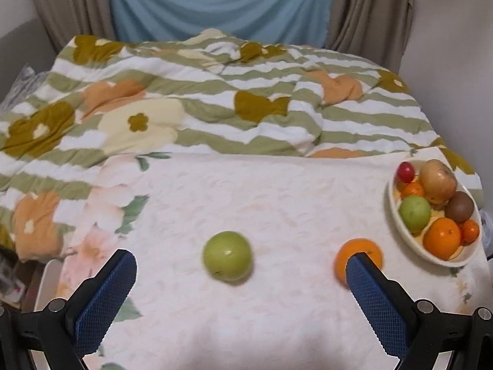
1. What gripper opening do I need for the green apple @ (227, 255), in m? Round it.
0.05 m
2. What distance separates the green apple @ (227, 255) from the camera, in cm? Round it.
24 cm
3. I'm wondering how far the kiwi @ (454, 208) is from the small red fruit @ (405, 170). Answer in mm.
113 mm
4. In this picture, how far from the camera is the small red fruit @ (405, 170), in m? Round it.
0.32 m
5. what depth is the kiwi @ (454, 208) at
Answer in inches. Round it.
11 in
